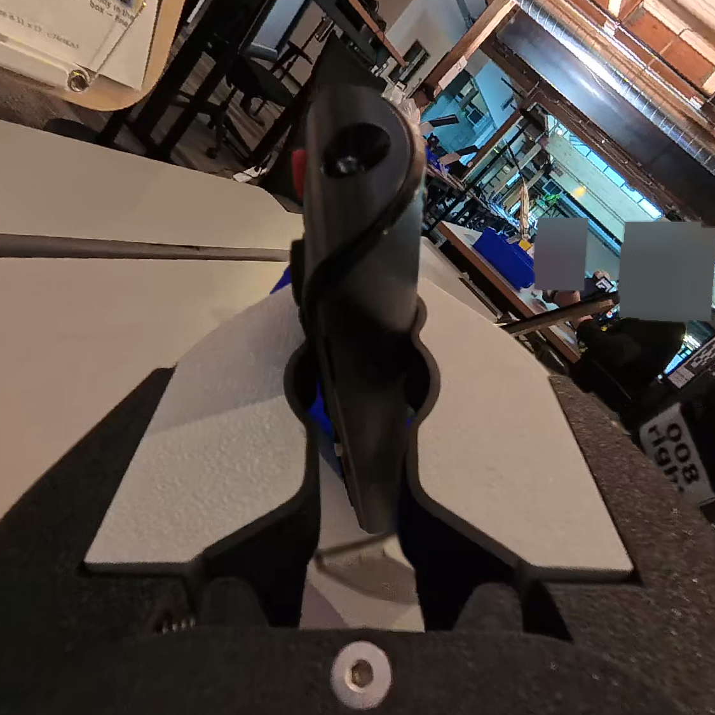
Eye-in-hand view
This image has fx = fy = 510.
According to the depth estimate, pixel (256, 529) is 6.9 centimetres from the camera.
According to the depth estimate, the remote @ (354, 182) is 7.4 centimetres from the camera.
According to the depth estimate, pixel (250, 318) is 10.8 centimetres from the camera.
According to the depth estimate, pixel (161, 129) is 274.5 centimetres from the camera.
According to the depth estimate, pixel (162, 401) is 8.8 centimetres from the camera.
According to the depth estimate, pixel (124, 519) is 7.0 centimetres from the camera.
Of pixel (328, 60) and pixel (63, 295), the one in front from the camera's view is pixel (63, 295).
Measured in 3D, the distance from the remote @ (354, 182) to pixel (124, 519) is 5.6 centimetres.
